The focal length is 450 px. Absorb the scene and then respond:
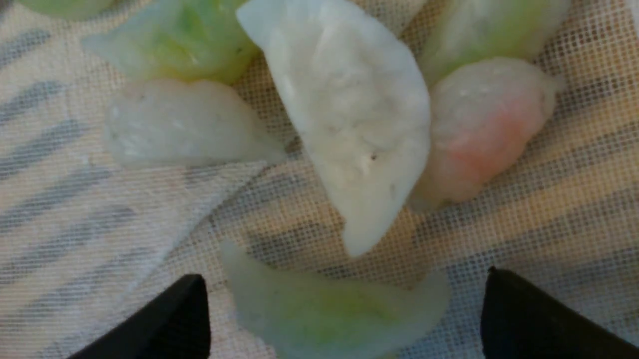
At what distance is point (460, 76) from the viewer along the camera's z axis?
10.5 cm

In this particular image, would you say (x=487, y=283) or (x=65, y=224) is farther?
(x=65, y=224)

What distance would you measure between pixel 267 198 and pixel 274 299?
30 millimetres

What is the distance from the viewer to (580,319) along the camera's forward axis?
8.7 centimetres

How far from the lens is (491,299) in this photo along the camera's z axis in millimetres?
111

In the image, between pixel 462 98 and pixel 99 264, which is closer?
pixel 462 98

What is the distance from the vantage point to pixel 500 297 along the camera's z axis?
0.106 m

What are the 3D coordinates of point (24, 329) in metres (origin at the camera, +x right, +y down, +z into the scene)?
(-0.098, 0.046, 0.146)

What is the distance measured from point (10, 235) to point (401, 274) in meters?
0.124

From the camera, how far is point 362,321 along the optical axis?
126 mm

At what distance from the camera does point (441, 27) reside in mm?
110

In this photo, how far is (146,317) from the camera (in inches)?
3.65

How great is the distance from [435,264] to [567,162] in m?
0.044

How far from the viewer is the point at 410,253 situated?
128 millimetres

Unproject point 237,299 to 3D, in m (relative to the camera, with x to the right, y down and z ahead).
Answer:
(-0.027, 0.033, 0.136)

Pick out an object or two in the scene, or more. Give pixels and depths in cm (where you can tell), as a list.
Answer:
- white dumpling [354, 124]: 10.5 cm
- mesh cloth [100, 210]

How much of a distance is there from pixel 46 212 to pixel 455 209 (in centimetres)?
12.5
